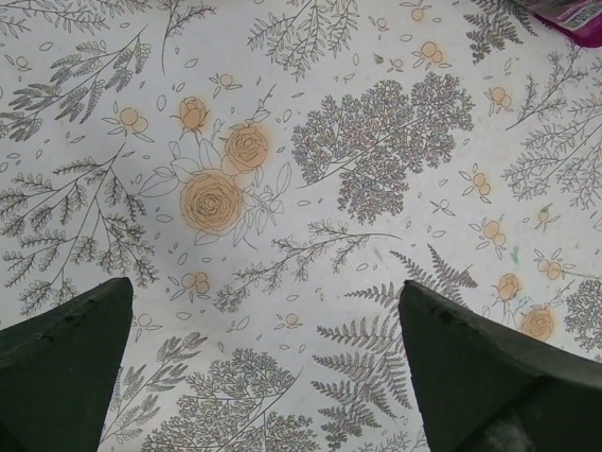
### Is the surface at (39, 446) more remote from the camera than the surface at (343, 7)? Reply YES or NO.
NO

### Distance of the surface at (488, 89) relative to the surface at (78, 72) (cm)? Tell me briefly.
~26.9 centimetres

### How far is the surface at (480, 395) from where the picture was taken (cm)? Tell me briefly.
The camera is 9.3 centimetres from the surface at (480, 395).

### Tell me the distance between the camera and the surface at (339, 342). (Unit: cm) Tell me briefly.
Roughly 31.0 centimetres from the viewpoint.

